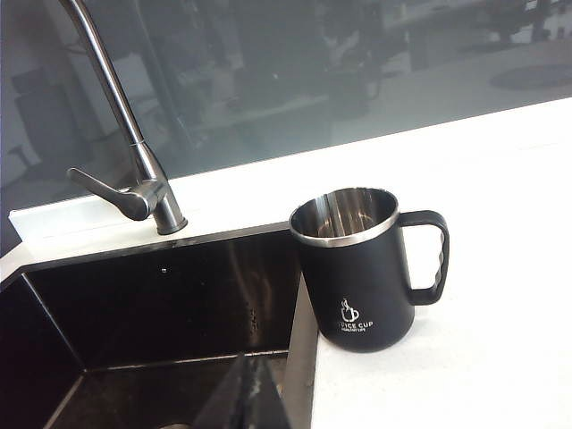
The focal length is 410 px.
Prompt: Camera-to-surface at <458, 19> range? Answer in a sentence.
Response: I'd say 0.528 metres.

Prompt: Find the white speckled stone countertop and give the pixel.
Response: <500, 269>

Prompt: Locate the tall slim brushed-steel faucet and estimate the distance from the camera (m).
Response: <135, 152>, 0.575 metres

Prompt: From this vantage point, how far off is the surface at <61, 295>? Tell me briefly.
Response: Somewhere near 0.614 metres.

